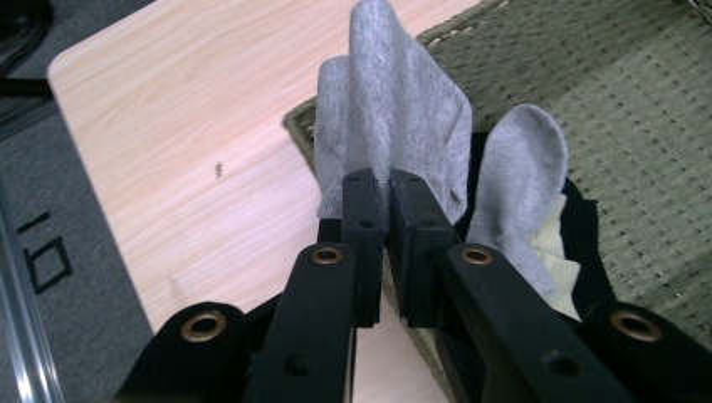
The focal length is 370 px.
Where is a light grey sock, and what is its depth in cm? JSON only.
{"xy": [524, 158], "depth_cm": 26.0}
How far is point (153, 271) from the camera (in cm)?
31.7
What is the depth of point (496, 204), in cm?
25.3
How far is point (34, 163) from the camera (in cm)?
109.2
